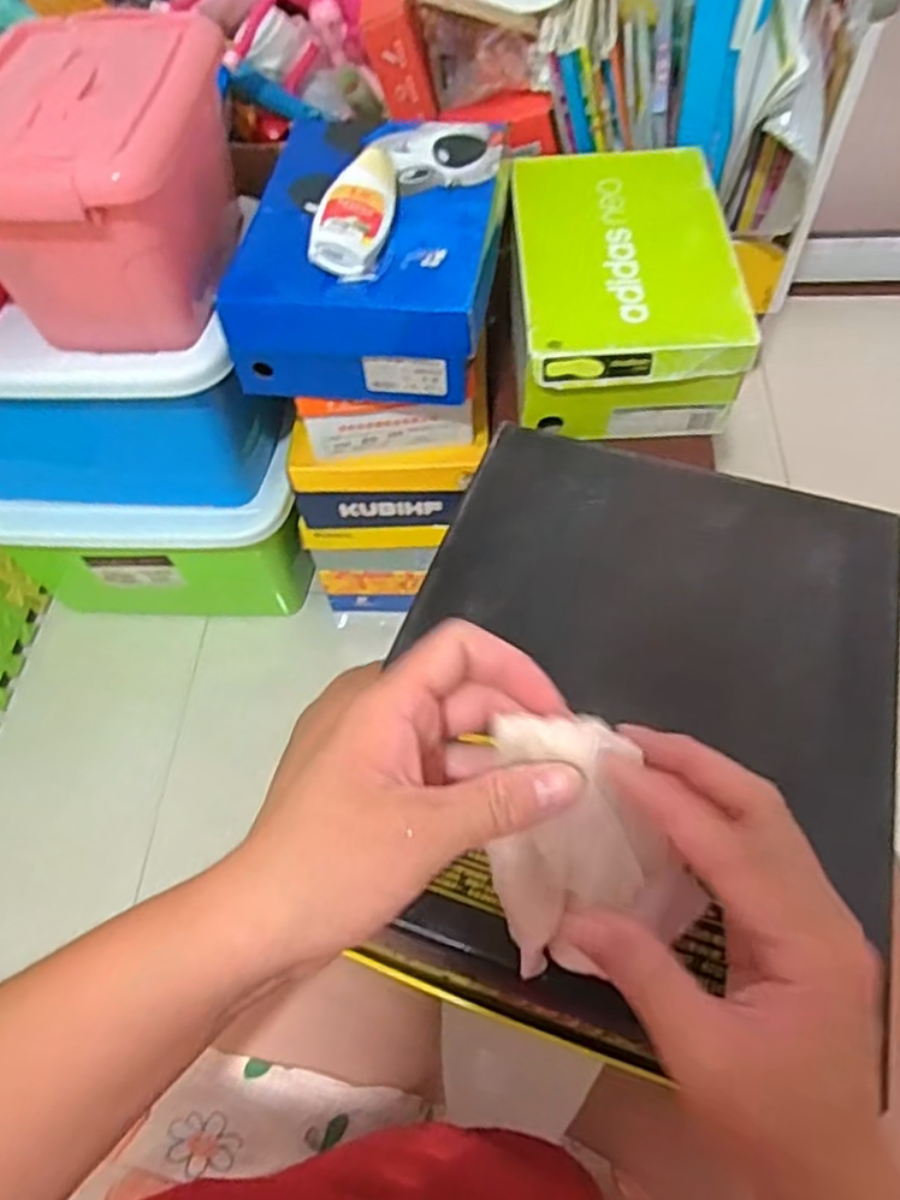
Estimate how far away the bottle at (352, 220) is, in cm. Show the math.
Edges: (384, 147), (326, 273)
True size ≈ 11.6 cm
Size in the image = sqrt((384 - 326)^2 + (273 - 147)^2) = 139 px
Focal length ≈ 780 px
Distance = focal length * true size / size in the image = 780 * 11.6 / 139 = 65.1 cm
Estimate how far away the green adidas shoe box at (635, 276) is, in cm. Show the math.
Edges: (635, 152), (635, 439)
True size ≈ 27.9 cm
Size in the image = 439 - 152 = 287 px
Distance = focal length * true size / size in the image = 780 * 27.9 / 287 = 75.8 cm
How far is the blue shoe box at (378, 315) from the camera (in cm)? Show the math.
Edges: (222, 278), (494, 278)
True size ≈ 24.7 cm
Size in the image = 494 - 222 = 272 px
Distance = focal length * true size / size in the image = 780 * 24.7 / 272 = 70.8 cm
